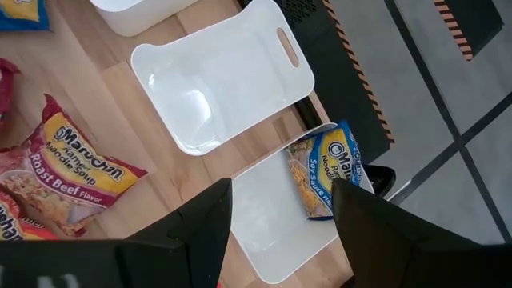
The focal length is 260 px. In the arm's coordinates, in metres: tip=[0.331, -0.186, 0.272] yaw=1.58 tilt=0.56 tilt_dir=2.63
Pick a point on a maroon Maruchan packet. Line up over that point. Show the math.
Maroon Maruchan packet: pixel (10, 70)
Where the gripper would land: (211, 179)
Offset right in the picture ~ -0.233 m
Offset up in the picture ~ 0.123 m
Picture right, in the arm's axes = (cos(yaw), sin(yaw)) = (cos(1.58), sin(1.58)) = (-0.009, 1.000)
Picture up, in the arm's axes = (-sin(yaw), cos(yaw)) = (-1.000, -0.009)
Move = offset right * picture right + offset up * picture up = -0.233 * (-0.009, 1.000) + 0.123 * (-1.000, -0.009) = (-0.121, -0.234) m
Target = tip + move = (0.331, -0.186) + (-0.121, -0.234) = (0.210, -0.420) m
Length of the move = sqrt((-0.121)**2 + (-0.234)**2) = 0.263 m
Lined up before the move (within 0.02 m)? 0.263 >= 0.02, so no
